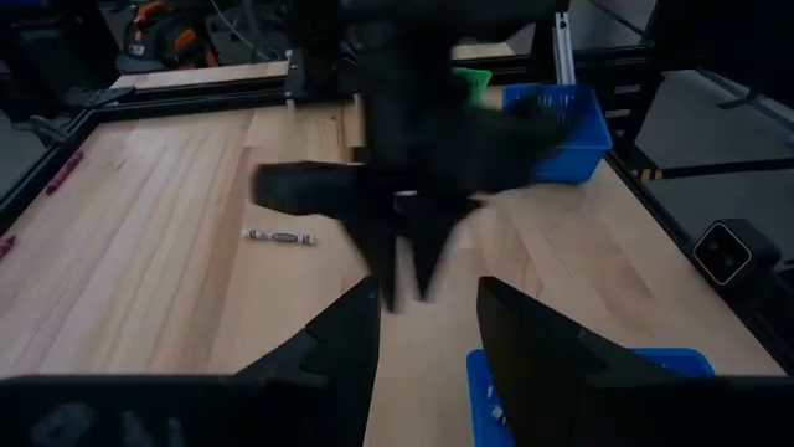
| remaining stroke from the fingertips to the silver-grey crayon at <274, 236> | 302 mm. |
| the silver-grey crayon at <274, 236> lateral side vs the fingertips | Left. |
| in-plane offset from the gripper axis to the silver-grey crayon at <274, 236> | Left: 144 mm, down: 100 mm. |
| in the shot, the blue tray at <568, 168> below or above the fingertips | Above. |
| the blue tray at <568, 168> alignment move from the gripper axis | Right: 181 mm, down: 37 mm. |
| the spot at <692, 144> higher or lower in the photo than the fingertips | Higher. |
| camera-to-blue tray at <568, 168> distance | 456 mm. |
